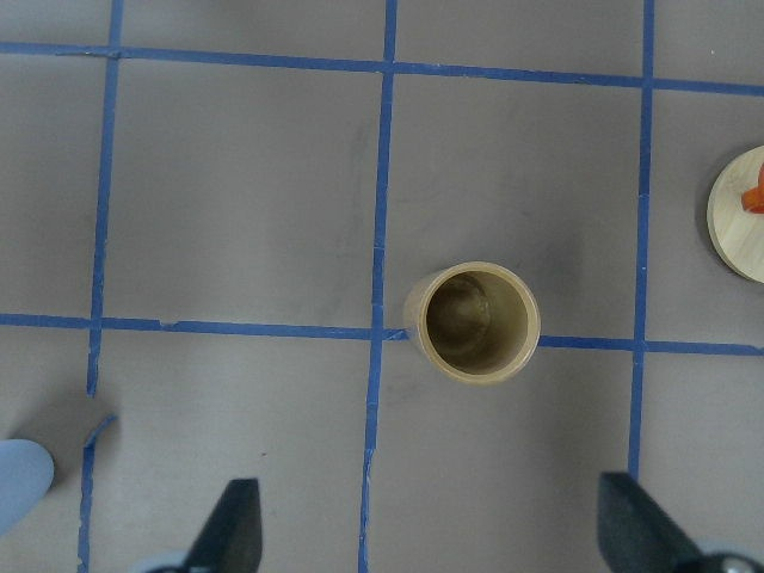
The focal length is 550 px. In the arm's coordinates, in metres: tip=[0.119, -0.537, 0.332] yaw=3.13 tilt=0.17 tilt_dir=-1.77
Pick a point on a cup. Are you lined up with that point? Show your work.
Cup: at (470, 315)
Where the gripper would land: (388, 377)
Gap right in the image ≈ 0.072 m
Gap up in the image ≈ 0.055 m
Image right, in the arm's axes = (cos(yaw), sin(yaw)) = (cos(3.13), sin(3.13)) = (-1.000, 0.012)
Image up, in the arm's axes = (-sin(yaw), cos(yaw)) = (-0.012, -1.000)
Move = gap right × image right + gap up × image up = 0.072 × (-1.000, 0.012) + 0.055 × (-0.012, -1.000) = (-0.073, -0.054) m
New position = tip + move = (0.119, -0.537) + (-0.073, -0.054) = (0.046, -0.591) m
Distance to move = √((-0.073)² + (-0.054)²) = 0.091 m
Lined up (within 0.02 m)? 0.091 ≥ 0.02, so no
